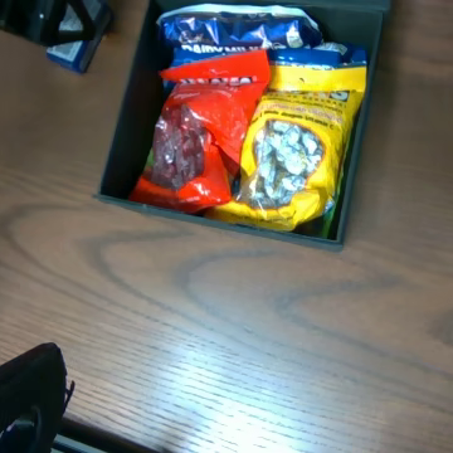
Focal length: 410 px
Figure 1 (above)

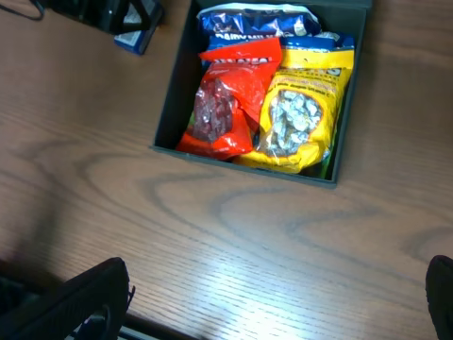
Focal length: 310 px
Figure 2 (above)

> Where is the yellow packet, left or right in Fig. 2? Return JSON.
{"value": "right"}
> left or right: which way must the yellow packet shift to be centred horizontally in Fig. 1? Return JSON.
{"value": "left"}
